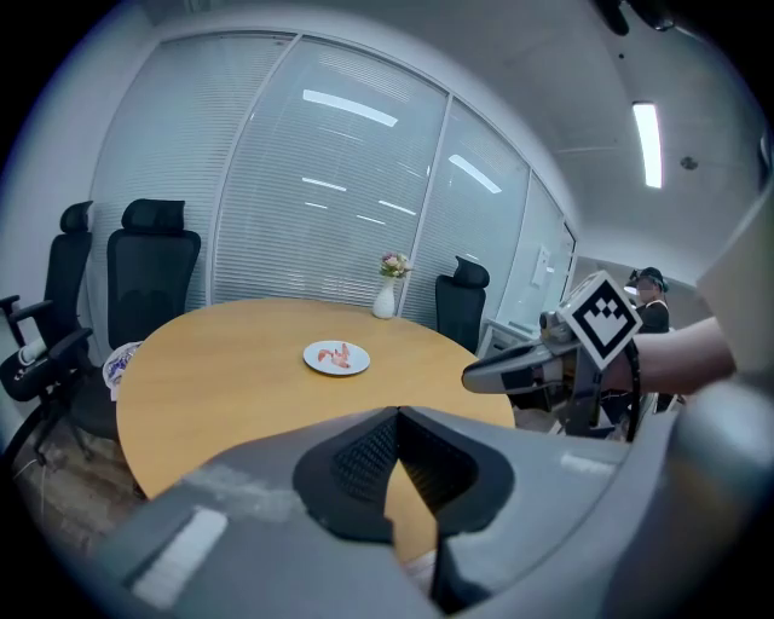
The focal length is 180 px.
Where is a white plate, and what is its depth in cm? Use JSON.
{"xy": [318, 356], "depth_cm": 39.0}
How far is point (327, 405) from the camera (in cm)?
26.6
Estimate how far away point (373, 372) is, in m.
0.393
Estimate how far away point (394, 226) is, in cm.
99.0
